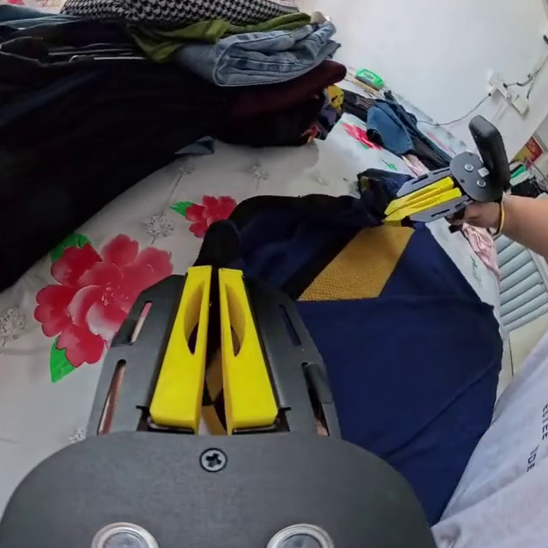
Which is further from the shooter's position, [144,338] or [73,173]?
[73,173]

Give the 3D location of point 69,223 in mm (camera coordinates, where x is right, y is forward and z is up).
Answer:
(-194, 179, 49)

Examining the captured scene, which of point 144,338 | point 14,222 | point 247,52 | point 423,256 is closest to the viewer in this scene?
point 144,338

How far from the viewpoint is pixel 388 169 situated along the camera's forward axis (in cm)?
54.5

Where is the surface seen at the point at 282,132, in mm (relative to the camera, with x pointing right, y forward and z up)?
(21, 354, 220)

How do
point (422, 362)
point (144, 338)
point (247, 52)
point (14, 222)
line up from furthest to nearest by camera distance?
1. point (422, 362)
2. point (247, 52)
3. point (14, 222)
4. point (144, 338)

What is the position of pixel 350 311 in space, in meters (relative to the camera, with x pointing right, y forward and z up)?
(0.084, 0.265, -0.040)

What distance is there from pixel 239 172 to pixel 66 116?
0.768 ft

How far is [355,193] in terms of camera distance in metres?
0.416

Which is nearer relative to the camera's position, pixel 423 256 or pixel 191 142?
pixel 191 142

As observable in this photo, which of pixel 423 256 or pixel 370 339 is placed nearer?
pixel 370 339

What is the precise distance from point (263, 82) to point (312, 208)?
17.4cm

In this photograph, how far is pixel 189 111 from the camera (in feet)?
0.739

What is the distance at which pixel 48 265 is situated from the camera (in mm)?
170

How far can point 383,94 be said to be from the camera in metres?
1.224

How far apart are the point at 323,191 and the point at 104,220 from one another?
1.032 ft

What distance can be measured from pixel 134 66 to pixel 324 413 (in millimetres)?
297

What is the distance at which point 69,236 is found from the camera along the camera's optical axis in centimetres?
19.2

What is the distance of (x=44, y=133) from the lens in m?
0.116

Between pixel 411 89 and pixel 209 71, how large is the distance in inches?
69.16

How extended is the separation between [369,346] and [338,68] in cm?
44.2

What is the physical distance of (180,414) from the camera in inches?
2.28

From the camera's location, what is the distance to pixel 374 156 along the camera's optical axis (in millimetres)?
556
